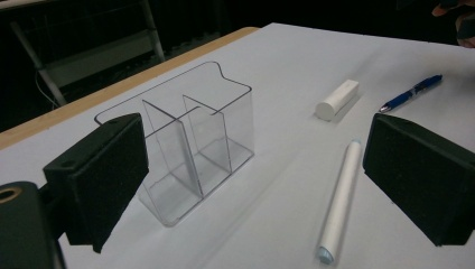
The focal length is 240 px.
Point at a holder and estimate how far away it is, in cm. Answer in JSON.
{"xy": [195, 109], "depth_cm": 18.6}
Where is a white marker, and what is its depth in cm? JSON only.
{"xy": [331, 240], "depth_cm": 18.9}
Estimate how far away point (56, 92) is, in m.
1.437
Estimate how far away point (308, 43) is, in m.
0.548
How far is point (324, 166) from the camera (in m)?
0.263
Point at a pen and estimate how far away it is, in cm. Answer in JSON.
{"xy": [429, 81], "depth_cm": 36.1}
